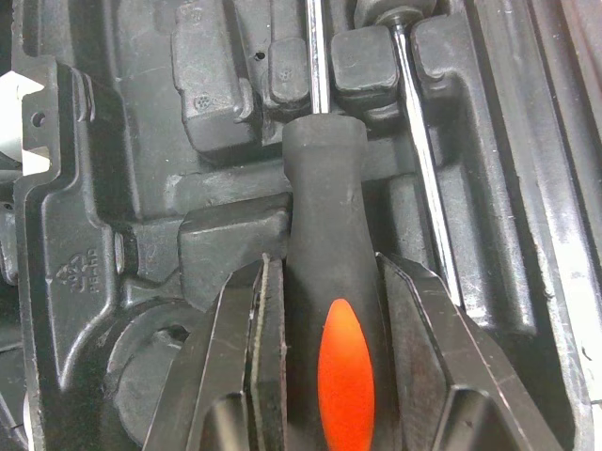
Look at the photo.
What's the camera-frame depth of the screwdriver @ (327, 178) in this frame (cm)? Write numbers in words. Eight centimetres.
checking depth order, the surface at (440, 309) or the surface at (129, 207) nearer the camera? The surface at (440, 309).
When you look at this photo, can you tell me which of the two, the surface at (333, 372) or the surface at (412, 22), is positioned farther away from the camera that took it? The surface at (412, 22).
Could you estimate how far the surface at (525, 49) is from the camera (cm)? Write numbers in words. Nine centimetres.
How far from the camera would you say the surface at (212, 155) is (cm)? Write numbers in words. Twelve centimetres.
